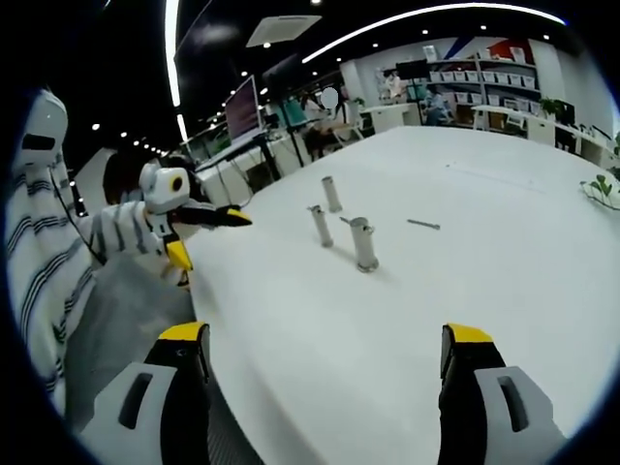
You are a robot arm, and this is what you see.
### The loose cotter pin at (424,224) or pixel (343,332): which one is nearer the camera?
Pixel (343,332) is the nearer one.

